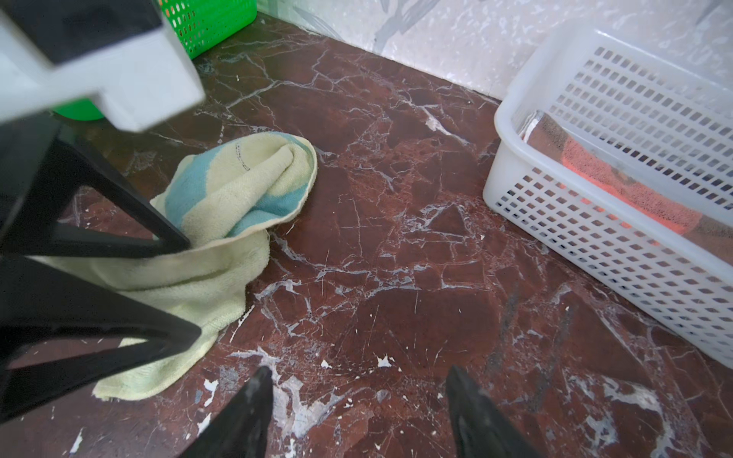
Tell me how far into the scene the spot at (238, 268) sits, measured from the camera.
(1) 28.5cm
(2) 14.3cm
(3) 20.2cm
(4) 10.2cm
3
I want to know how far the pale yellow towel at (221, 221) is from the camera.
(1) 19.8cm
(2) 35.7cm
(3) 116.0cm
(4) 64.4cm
1
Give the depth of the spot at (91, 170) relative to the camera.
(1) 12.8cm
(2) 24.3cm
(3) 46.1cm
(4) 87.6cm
1
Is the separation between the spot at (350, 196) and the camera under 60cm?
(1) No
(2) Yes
2
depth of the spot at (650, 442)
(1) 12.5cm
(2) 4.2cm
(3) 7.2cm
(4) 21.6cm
4
